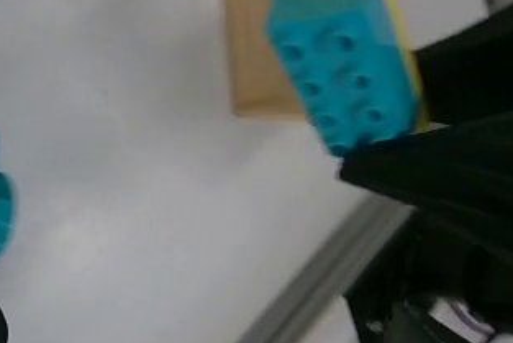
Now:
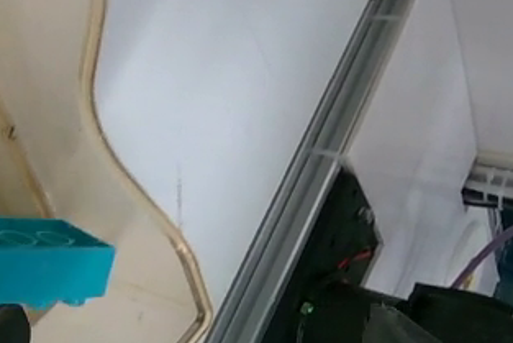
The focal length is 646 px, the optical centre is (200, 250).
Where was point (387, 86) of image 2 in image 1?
hidden
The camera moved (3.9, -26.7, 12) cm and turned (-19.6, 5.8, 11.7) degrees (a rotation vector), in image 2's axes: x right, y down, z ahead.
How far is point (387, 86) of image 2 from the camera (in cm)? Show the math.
In image 1: hidden, so can't triangulate
Depth: about 45.7 cm
